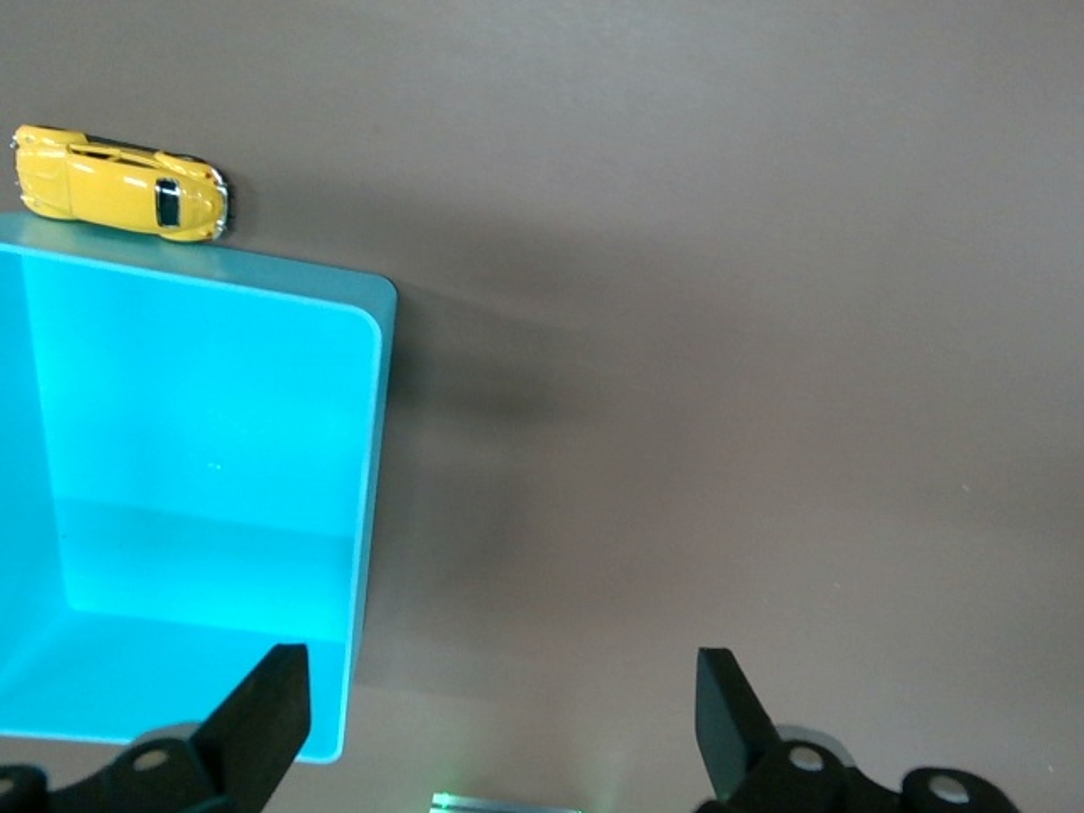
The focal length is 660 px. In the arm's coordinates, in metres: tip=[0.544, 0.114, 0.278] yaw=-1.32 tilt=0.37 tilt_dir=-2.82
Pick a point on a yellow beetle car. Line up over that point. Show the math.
Yellow beetle car: at (77, 176)
Going straight down, the gripper lands at: (516, 316)
Error right in the picture ≈ -0.228 m
Error up in the picture ≈ 0.094 m
Picture right, in the arm's axes = (cos(yaw), sin(yaw)) = (cos(-1.32), sin(-1.32)) = (0.248, -0.969)
Picture up, in the arm's axes = (-sin(yaw), cos(yaw)) = (0.969, 0.248)
Move = error right × picture right + error up × picture up = -0.228 × (0.248, -0.969) + 0.094 × (0.969, 0.248) = (0.035, 0.244) m
Target = tip + move = (0.544, 0.114) + (0.035, 0.244) = (0.579, 0.358) m
Length of the move = √(0.035² + 0.244²) = 0.246 m
Lined up already (within 0.02 m)? 0.246 ≥ 0.02, so no
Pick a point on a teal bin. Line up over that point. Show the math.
Teal bin: at (193, 390)
Going straight down, the gripper lands at: (516, 316)
Error right in the picture ≈ -0.214 m
Error up in the picture ≈ -0.041 m
Picture right, in the arm's axes = (cos(yaw), sin(yaw)) = (cos(-1.32), sin(-1.32)) = (0.248, -0.969)
Picture up, in the arm's axes = (-sin(yaw), cos(yaw)) = (0.969, 0.248)
Move = error right × picture right + error up × picture up = -0.214 × (0.248, -0.969) + (-0.041) × (0.969, 0.248) = (-0.093, 0.197) m
Target = tip + move = (0.544, 0.114) + (-0.093, 0.197) = (0.451, 0.311) m
Length of the move = √((-0.093)² + 0.197²) = 0.218 m
Lined up already (within 0.02 m)? 0.218 ≥ 0.02, so no
